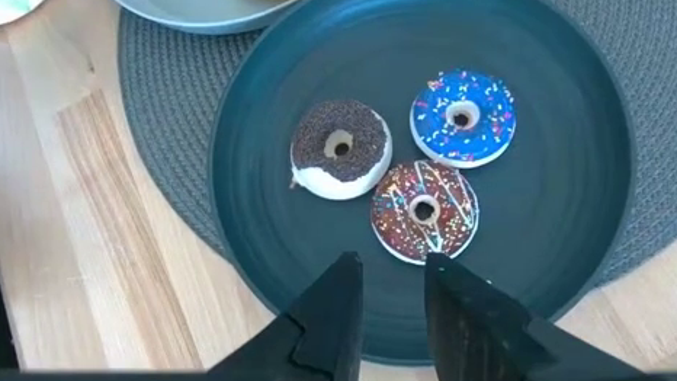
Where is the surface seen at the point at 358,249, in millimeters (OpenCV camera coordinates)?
(10, 28, 225)

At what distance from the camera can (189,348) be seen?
239 millimetres

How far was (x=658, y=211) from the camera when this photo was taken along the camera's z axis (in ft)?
0.695

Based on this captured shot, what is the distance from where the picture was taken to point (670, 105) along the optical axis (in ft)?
0.736

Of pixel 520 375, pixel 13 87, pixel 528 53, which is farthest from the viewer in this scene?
pixel 13 87

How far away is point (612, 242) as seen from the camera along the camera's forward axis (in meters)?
0.187

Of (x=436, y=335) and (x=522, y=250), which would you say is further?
(x=522, y=250)

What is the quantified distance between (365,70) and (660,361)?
193 millimetres

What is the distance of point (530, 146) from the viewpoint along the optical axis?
0.734ft

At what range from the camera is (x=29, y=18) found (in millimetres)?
321

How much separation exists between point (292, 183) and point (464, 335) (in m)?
0.166

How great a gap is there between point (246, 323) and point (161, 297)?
4.9 centimetres

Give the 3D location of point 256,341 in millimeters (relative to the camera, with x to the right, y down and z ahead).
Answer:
(-11, 21, 66)

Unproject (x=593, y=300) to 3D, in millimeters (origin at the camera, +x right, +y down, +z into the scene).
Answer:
(117, 50, 209)

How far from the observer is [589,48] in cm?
21.5

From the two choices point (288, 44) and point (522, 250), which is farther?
point (288, 44)

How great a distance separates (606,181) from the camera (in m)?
0.205

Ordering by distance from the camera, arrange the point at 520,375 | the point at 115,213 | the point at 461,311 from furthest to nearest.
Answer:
the point at 115,213
the point at 461,311
the point at 520,375

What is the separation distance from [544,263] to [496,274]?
0.021m

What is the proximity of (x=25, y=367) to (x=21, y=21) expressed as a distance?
0.729ft

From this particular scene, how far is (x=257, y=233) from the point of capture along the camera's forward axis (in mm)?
230

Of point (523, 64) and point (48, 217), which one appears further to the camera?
point (48, 217)

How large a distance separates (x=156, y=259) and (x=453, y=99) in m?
0.175
